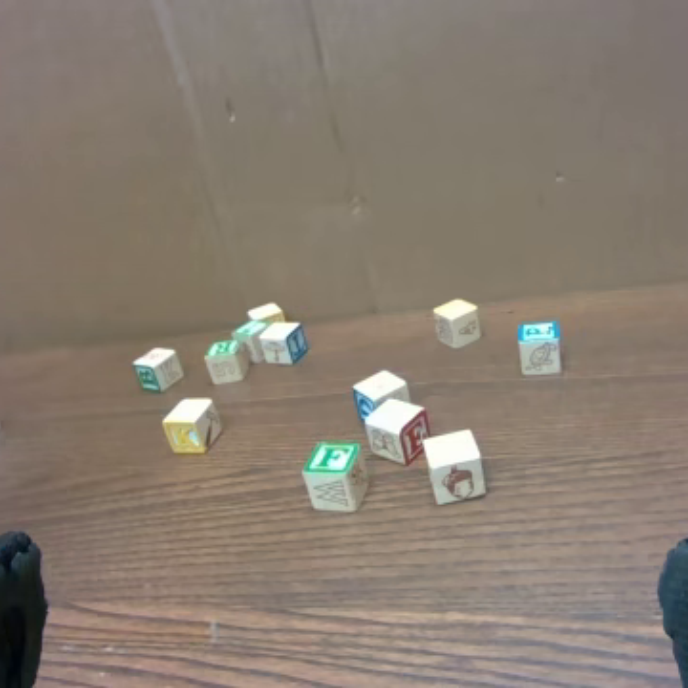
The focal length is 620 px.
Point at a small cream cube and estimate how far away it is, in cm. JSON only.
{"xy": [455, 461], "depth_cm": 36.3}
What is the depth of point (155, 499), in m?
0.439
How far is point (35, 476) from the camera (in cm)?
50.0
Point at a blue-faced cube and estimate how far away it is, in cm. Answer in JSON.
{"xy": [536, 333], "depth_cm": 47.9}
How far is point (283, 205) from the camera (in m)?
0.628
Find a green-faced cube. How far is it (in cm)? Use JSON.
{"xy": [337, 476], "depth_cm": 37.7}
